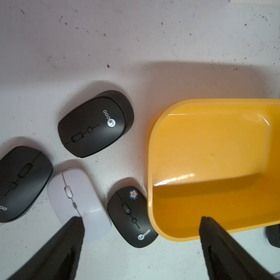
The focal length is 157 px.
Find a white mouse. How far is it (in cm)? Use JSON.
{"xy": [78, 201], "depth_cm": 20.4}
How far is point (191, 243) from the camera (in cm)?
28.4
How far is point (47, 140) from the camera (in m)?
0.207
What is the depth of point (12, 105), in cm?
19.2
